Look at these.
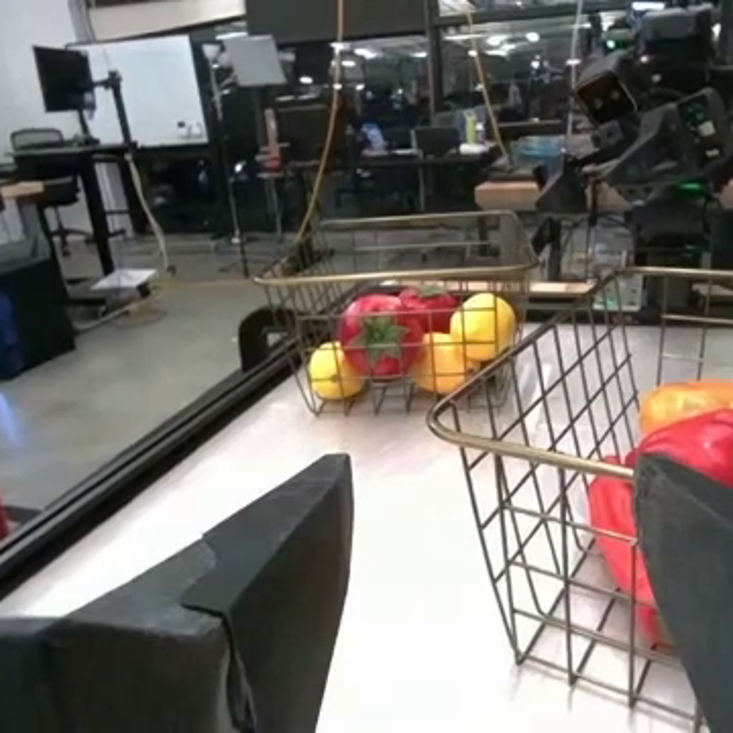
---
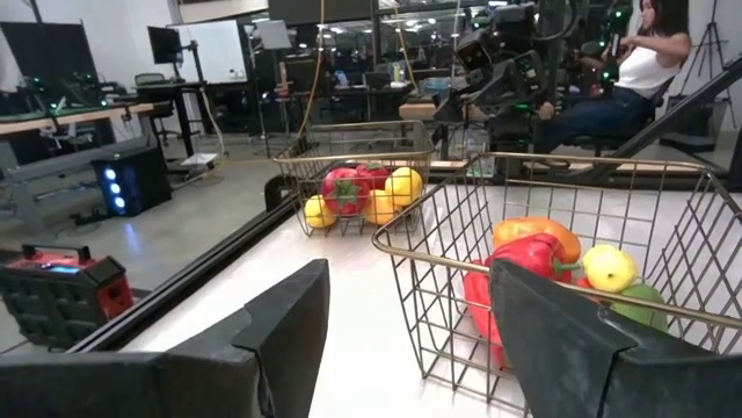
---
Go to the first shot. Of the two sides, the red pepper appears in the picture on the right.
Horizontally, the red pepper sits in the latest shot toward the right.
